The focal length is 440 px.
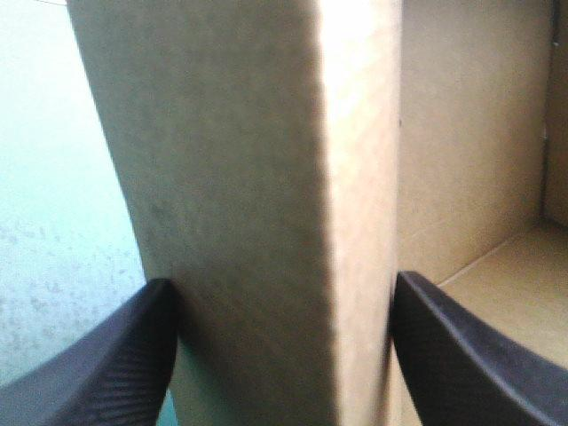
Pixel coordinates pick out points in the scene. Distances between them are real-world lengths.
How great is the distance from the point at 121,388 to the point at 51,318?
265 millimetres

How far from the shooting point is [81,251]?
0.347m

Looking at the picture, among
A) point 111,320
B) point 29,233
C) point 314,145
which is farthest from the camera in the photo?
point 29,233

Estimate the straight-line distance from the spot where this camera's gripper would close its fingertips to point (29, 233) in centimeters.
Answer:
28.6

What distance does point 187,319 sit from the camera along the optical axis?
0.120 metres

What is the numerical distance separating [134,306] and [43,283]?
26.3 centimetres

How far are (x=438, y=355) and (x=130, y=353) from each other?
6.2cm

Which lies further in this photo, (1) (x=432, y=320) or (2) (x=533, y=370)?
(1) (x=432, y=320)

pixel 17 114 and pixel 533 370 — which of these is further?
pixel 17 114

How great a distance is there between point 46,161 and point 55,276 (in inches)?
4.23

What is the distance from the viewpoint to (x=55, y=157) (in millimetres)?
383

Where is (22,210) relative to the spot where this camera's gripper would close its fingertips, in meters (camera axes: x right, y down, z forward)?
(-0.199, -0.016, 0.220)

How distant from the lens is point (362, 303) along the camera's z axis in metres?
0.087

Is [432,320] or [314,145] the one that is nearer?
[314,145]

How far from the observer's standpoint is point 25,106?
0.398 m

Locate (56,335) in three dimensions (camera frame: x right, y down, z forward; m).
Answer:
(-0.153, 0.099, 0.303)

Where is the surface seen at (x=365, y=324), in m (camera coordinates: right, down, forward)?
(0.017, 0.027, 0.090)

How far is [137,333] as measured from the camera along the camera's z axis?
9.0 cm

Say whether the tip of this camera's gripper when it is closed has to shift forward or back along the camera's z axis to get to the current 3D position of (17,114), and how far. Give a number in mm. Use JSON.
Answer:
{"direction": "forward", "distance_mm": 268}

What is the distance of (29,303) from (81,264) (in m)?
0.045

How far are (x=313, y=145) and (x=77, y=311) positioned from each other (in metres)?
0.311

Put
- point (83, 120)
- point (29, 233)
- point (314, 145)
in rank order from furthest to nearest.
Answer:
point (83, 120), point (29, 233), point (314, 145)

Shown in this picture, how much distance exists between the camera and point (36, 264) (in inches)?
12.71

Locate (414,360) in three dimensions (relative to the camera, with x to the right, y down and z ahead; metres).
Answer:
(0.031, 0.040, 0.103)

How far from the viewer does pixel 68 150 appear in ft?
1.295

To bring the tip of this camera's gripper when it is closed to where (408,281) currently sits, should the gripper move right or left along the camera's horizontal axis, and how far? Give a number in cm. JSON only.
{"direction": "right", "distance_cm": 3.0}

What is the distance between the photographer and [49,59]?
1.461 feet
